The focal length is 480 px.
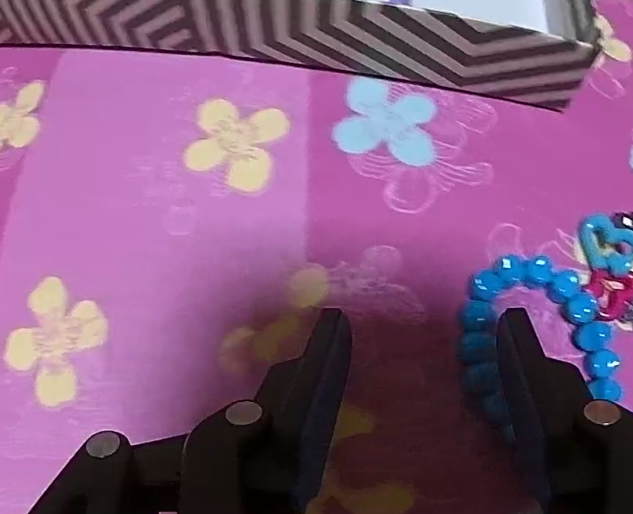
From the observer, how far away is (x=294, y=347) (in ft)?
0.450

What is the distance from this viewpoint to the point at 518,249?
144mm

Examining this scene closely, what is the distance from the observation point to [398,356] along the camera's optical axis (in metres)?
0.135

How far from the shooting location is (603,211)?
0.148 metres

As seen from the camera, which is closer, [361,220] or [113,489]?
[113,489]

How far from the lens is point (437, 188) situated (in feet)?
0.504

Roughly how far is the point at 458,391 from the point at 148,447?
8.6 centimetres

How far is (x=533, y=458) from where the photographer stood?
0.074 meters

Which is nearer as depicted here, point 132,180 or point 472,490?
point 472,490

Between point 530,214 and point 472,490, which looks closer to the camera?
point 472,490

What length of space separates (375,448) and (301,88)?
0.412 ft

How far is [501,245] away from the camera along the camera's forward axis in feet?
0.477

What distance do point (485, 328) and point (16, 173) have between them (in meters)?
0.179

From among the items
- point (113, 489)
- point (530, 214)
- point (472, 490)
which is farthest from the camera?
point (530, 214)

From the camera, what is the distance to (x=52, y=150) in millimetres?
166

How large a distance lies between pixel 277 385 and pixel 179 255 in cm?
6.9

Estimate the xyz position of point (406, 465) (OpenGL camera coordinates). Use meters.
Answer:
(0.022, -0.058, -0.123)

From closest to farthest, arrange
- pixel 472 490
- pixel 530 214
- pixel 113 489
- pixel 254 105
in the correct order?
pixel 113 489
pixel 472 490
pixel 530 214
pixel 254 105

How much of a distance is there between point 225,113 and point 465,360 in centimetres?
11.7

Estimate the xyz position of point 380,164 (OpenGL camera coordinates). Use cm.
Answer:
(2.1, 3.1, -15.8)

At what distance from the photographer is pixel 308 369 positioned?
9.8cm

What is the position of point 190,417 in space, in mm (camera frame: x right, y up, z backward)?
(-38, -46, -131)

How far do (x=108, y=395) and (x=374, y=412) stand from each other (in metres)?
0.080
